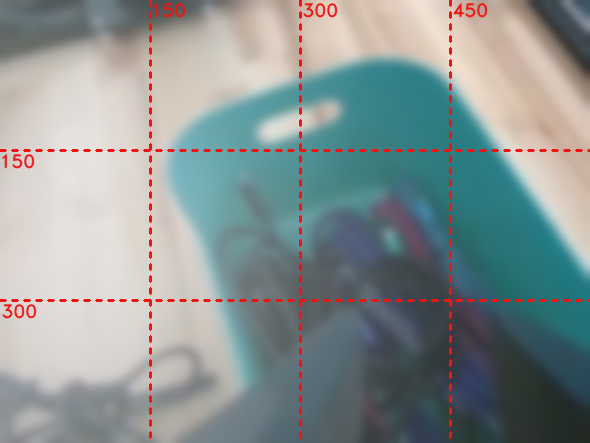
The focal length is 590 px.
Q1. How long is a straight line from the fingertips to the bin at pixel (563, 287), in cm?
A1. ~22.9 cm

